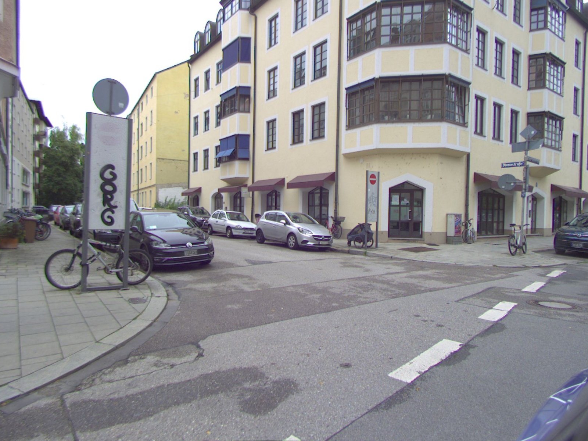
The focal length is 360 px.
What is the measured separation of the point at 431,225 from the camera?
53.5ft

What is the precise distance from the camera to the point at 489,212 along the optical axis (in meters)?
19.9

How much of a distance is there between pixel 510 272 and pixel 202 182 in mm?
25681

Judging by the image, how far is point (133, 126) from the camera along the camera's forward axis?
634 cm

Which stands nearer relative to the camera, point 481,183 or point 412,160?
point 412,160

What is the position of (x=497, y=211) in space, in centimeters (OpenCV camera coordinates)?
(1103, -48, 2069)

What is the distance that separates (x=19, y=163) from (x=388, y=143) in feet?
140

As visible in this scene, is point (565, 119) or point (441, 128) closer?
point (441, 128)

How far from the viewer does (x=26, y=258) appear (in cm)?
879

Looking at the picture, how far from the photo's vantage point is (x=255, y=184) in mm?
23355

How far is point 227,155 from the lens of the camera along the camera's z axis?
25952mm

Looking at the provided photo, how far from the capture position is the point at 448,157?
54.5ft

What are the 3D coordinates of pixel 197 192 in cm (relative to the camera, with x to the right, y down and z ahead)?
(-869, -247, 3222)

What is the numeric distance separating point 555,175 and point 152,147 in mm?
39425

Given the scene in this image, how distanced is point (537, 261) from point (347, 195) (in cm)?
809

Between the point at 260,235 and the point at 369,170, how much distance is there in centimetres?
544

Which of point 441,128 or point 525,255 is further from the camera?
point 441,128

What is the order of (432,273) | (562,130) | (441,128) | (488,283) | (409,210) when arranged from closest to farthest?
(488,283), (432,273), (441,128), (409,210), (562,130)

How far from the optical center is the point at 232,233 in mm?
18164

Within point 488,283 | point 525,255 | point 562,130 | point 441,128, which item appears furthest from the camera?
point 562,130

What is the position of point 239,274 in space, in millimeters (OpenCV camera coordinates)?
(-1262, 1183, 8263)

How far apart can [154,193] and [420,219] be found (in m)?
33.9

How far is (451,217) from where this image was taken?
657 inches
